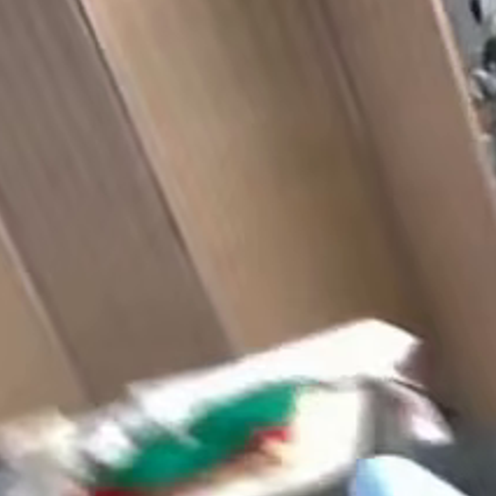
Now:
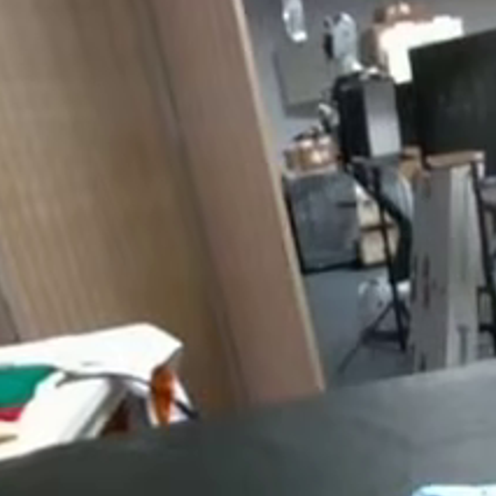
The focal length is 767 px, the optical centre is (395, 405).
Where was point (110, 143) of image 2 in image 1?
[296, 141]
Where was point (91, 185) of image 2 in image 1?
[283, 187]
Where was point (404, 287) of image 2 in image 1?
out of view
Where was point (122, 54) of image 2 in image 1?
[297, 47]
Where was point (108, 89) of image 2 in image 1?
[288, 86]
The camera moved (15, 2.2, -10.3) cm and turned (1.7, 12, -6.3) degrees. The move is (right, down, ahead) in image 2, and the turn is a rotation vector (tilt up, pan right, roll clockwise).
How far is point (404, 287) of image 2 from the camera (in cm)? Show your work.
Match in image 1: out of view, so can't triangulate
Estimated depth ≈ 397.1 cm
